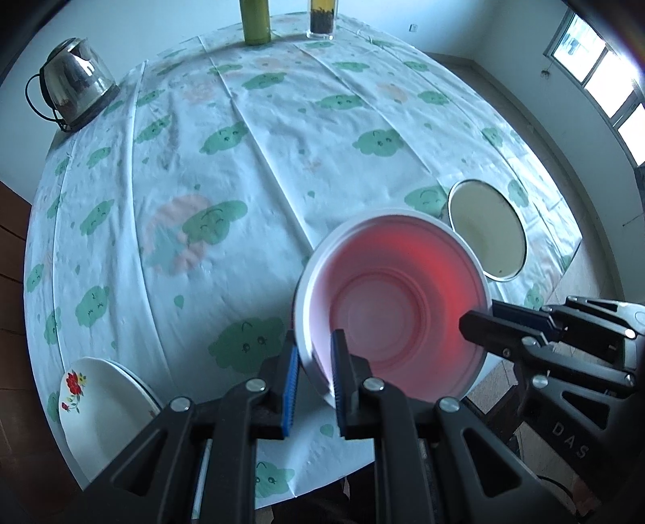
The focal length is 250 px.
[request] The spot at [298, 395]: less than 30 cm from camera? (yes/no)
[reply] yes
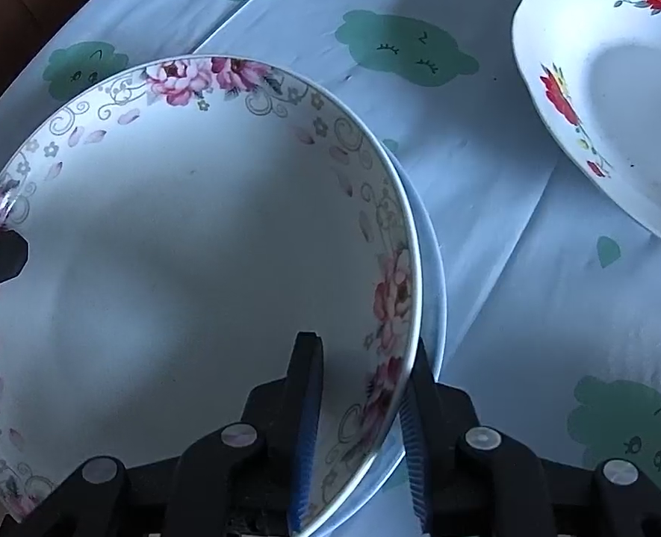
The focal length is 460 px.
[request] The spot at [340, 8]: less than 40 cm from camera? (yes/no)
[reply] yes
